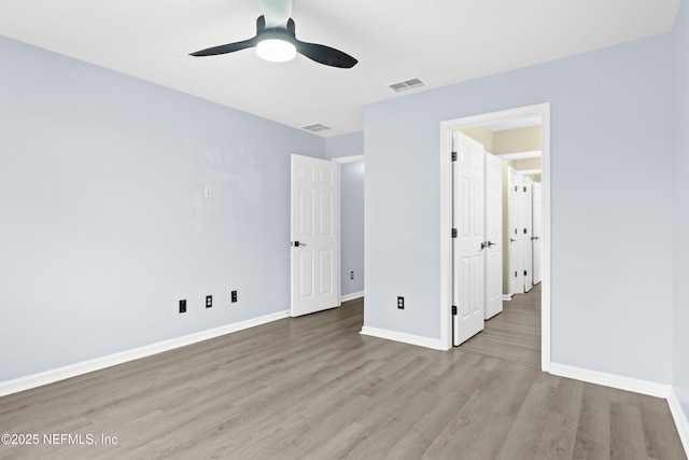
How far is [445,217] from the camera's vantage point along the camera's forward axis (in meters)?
3.47

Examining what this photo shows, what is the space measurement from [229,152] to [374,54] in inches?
81.5

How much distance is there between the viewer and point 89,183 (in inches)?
118

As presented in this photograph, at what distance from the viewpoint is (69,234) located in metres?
2.88

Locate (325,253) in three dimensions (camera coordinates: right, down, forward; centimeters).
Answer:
(-27, 33, 514)

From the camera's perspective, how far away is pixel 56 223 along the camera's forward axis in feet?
9.23

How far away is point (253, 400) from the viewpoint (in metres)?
2.46

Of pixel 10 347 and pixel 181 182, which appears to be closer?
pixel 10 347

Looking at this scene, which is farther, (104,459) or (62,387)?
(62,387)

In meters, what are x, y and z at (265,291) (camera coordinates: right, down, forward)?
(-0.99, 0.77, 4.54)

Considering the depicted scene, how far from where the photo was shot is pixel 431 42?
2648 millimetres

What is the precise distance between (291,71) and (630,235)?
9.55 ft

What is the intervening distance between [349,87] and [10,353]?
343 centimetres

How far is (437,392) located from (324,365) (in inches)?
38.2

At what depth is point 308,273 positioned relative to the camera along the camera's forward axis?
4.88 meters

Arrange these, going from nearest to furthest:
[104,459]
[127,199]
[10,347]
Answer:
[104,459] → [10,347] → [127,199]

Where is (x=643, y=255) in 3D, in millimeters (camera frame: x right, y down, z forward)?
(2079, 180, 2533)

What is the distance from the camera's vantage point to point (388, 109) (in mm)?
3836

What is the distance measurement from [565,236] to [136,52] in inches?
142

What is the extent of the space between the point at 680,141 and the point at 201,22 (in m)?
3.06

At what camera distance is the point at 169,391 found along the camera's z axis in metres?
2.61

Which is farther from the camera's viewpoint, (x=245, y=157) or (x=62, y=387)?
(x=245, y=157)

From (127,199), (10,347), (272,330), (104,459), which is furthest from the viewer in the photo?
(272,330)
